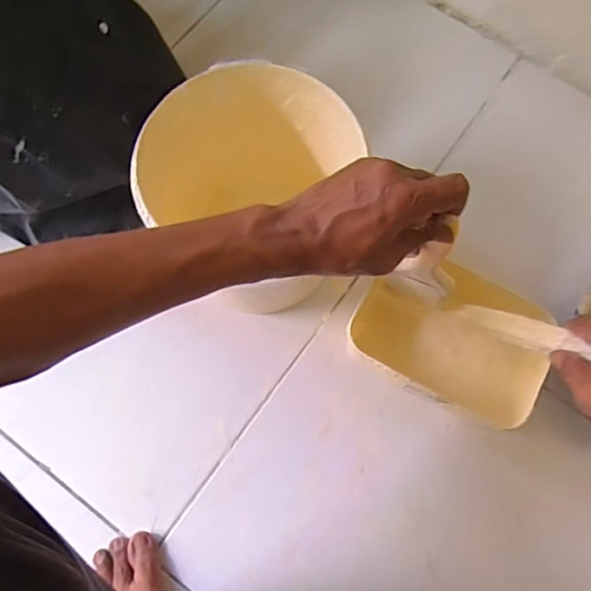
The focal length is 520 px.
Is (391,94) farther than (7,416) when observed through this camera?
Yes

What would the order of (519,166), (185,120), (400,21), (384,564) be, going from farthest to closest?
(400,21) → (519,166) → (384,564) → (185,120)

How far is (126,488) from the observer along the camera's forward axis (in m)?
0.563

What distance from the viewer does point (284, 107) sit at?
53.5 cm

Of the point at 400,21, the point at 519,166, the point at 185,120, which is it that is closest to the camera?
the point at 185,120

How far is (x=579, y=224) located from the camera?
2.145 ft

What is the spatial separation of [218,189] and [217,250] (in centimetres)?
27.5

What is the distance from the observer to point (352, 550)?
0.550 metres

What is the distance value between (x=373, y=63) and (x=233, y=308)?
0.407 metres

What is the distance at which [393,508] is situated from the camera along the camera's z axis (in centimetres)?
56.1

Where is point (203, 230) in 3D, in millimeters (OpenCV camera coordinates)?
(-57, -40, 318)

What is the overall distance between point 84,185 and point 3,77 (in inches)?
5.20

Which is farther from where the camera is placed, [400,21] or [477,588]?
[400,21]

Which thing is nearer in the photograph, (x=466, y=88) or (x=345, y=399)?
(x=345, y=399)

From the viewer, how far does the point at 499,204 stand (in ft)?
2.222

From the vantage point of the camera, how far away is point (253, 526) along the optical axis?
1.812 feet

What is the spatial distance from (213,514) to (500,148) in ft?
1.898

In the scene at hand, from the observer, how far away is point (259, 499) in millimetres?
560

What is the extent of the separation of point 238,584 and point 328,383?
0.227 metres

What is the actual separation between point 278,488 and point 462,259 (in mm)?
355

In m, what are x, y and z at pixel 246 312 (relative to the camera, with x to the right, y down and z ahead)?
(-0.058, 0.020, 0.614)

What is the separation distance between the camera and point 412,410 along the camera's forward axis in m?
0.587

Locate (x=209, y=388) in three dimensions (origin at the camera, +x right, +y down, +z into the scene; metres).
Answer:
(-0.098, 0.106, 0.590)
